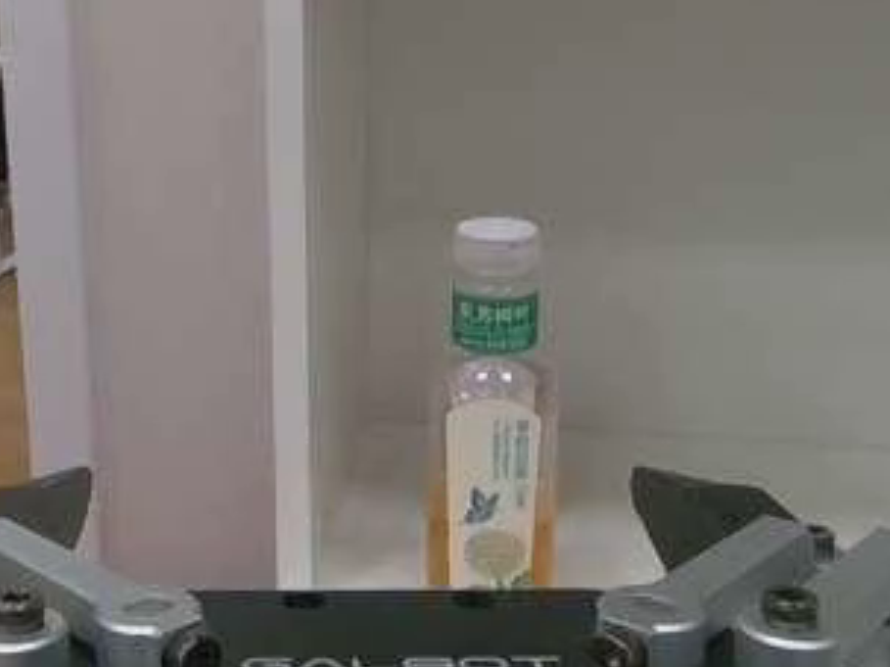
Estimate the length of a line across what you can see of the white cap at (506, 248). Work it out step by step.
Physical size ≈ 3.9 cm
Edge pixels: (453, 248), (538, 248)
Size in the image = 538 − 453 = 85 px
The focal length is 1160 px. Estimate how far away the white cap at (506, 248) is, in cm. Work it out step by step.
Depth = focal length × physical size / size in the image = 1160 × 3.9 / 85 = 53.2 cm
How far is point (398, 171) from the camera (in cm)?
79.0
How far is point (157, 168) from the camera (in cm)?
82.7
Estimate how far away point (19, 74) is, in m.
0.82
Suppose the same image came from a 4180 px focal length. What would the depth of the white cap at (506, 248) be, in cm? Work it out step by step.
Depth = focal length × physical size / size in the image = 4180 × 3.9 / 85 = 191.8 cm
